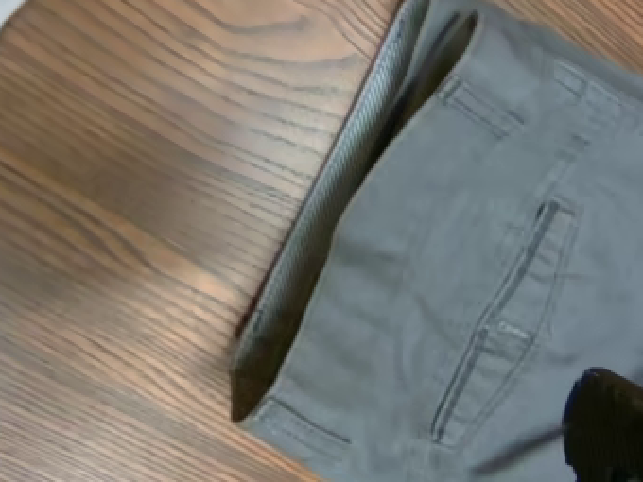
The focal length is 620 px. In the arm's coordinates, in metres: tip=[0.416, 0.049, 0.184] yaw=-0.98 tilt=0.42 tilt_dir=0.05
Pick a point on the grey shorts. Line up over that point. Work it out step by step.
Grey shorts: at (549, 231)
Spot straight below the gripper: (185, 207)
Offset right in the picture ~ 0.189 m
Offset up in the picture ~ -0.017 m
Picture right, in the arm's axes = (cos(yaw), sin(yaw)) = (cos(-0.98), sin(-0.98)) = (0.557, -0.830)
Picture up, in the arm's axes = (-sin(yaw), cos(yaw)) = (0.830, 0.557)
Move = offset right * picture right + offset up * picture up = 0.189 * (0.557, -0.830) + (-0.017) * (0.830, 0.557) = (0.091, -0.166) m
New position = tip + move = (0.416, 0.049) + (0.091, -0.166) = (0.507, -0.117) m
Length of the move = sqrt(0.091**2 + (-0.166)**2) = 0.189 m
Lined up already (within 0.02 m)? 0.189 >= 0.02, so no
